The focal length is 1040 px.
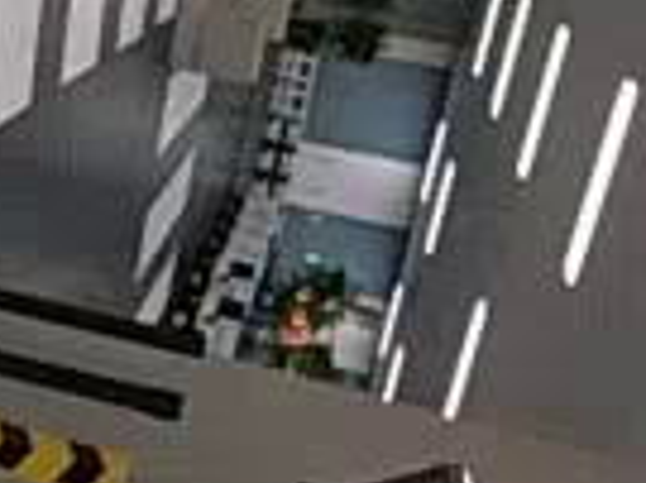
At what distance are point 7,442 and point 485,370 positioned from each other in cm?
639.8

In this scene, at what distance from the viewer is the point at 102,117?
5.03m

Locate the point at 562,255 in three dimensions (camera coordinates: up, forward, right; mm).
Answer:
(-87, 7251, 1460)

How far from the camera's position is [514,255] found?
8639 millimetres

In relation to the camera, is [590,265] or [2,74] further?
[590,265]

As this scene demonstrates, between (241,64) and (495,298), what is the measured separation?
10.481 feet

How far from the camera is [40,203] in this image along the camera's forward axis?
4213mm

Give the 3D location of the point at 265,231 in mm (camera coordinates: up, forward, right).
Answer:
(116, 12856, -744)

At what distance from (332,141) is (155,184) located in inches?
353.19

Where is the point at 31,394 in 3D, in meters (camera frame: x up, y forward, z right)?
(-0.424, 2.766, -0.795)

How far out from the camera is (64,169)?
14.598 feet

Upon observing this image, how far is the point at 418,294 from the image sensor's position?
43.136 ft

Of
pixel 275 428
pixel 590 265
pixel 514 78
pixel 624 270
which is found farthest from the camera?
pixel 514 78

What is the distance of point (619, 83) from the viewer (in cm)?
687.9

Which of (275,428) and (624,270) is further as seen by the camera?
(624,270)

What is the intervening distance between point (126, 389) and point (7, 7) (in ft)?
4.82

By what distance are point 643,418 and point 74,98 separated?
2889 millimetres

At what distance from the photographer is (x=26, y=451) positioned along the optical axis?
98.88 inches

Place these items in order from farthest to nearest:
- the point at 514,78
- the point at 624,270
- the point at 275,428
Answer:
the point at 514,78
the point at 624,270
the point at 275,428

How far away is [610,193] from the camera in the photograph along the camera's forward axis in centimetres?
645.6

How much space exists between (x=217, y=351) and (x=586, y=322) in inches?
168.27

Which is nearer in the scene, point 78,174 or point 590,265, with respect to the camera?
point 78,174

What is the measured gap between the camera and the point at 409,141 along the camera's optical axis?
15921 mm
